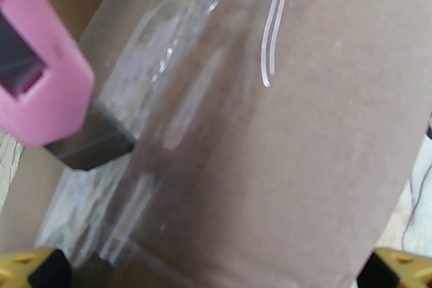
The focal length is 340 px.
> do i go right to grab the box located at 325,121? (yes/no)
Yes.
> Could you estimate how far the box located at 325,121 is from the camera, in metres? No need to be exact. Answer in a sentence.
The box located at 325,121 is at a depth of 0.08 meters.
